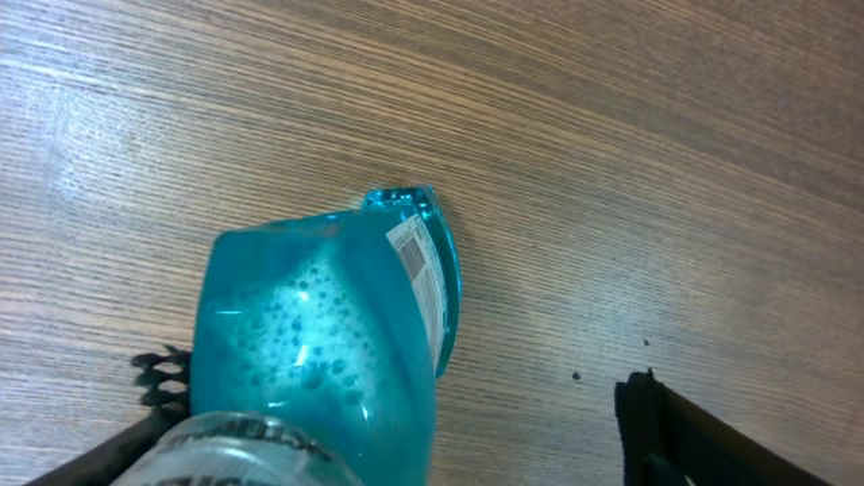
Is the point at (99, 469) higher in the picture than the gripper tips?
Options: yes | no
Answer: no
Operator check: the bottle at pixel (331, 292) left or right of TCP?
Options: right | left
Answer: left
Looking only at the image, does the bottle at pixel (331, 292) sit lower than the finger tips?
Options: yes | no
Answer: no
